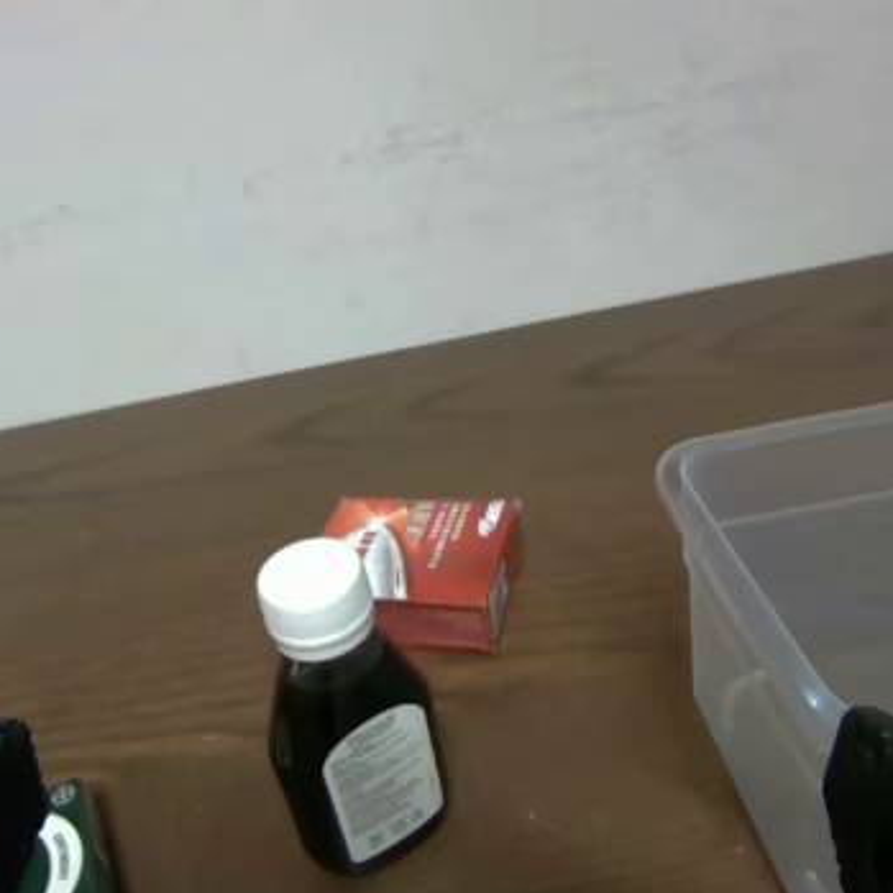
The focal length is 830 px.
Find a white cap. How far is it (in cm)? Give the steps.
Pixel: (313, 579)
Endpoints: (296, 542), (334, 656)
Apparent size = √((334 - 296)² + (656 - 542)²) = 120 px
Real size ≈ 3.3 cm
Distance from the camera = focal length × real size / apparent size = 830 × 3.3 / 120 = 22.8 cm
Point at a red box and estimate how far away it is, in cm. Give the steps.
Pixel: (438, 546)
Endpoints: (423, 500), (423, 648)
Apparent size = 648 - 500 = 148 px
Real size ≈ 6.7 cm
Distance from the camera = focal length × real size / apparent size = 830 × 6.7 / 148 = 37.6 cm
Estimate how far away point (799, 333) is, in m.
0.536
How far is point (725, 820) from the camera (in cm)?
26.1
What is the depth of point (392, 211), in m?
0.559
